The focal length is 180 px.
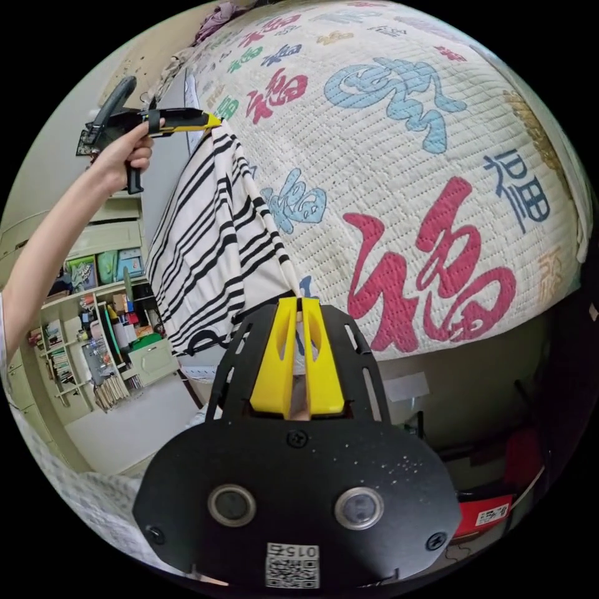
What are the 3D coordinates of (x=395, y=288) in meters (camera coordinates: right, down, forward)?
(0.091, -0.014, 0.150)

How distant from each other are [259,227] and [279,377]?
18.1 centimetres

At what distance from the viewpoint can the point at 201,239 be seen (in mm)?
264

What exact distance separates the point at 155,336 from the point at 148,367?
1.394 feet

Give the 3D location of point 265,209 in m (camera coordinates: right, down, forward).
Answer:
(-0.039, -0.109, 0.187)

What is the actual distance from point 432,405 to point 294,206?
92.2 cm

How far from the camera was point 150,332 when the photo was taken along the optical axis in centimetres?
169.1

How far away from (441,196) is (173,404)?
282.7 cm

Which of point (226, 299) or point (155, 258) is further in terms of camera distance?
point (155, 258)

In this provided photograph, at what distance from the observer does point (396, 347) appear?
0.560 ft

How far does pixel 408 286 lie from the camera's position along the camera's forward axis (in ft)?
0.470

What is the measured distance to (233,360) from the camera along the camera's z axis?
75 millimetres

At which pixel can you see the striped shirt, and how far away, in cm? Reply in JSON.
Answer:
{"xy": [212, 250], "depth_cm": 25.2}

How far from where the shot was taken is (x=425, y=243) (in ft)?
0.416

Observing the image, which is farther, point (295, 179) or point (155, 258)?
point (155, 258)

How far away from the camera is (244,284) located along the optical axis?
9.12 inches

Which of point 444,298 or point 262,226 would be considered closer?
point 444,298

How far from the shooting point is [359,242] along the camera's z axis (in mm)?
157
